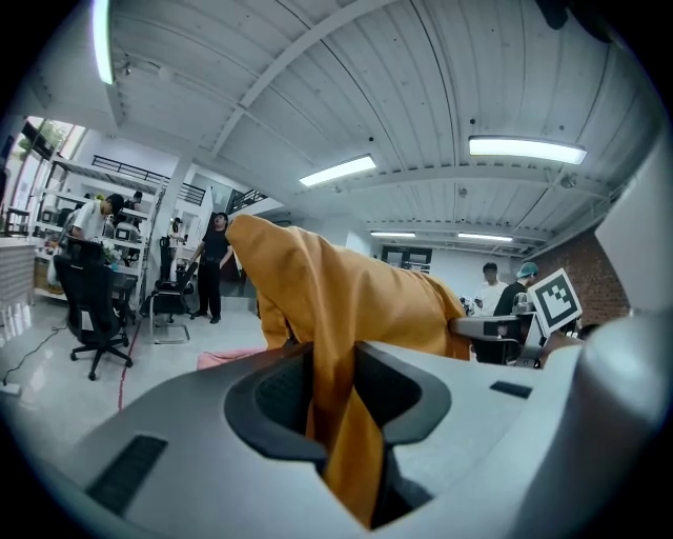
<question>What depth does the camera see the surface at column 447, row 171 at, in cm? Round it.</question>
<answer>166cm</answer>
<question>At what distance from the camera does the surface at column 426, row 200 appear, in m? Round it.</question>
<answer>2.66m</answer>
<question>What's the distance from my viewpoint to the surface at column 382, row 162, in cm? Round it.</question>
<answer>199cm</answer>
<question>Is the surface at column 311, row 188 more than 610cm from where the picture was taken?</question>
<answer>No</answer>
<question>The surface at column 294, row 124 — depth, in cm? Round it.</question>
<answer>154cm</answer>
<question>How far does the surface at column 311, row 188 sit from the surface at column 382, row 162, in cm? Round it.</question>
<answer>171cm</answer>
